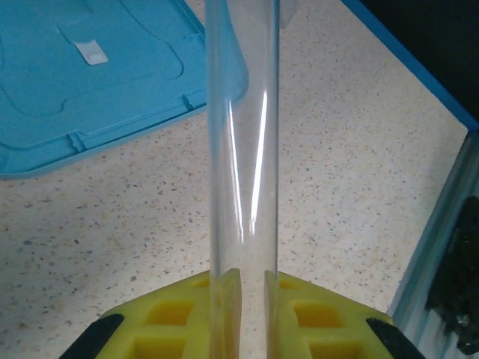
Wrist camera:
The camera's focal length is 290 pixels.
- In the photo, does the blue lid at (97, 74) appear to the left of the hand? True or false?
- True
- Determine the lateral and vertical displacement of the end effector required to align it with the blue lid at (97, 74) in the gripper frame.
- 13.4 cm to the left, then 3.8 cm up
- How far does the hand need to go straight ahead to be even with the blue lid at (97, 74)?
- 20.7 cm
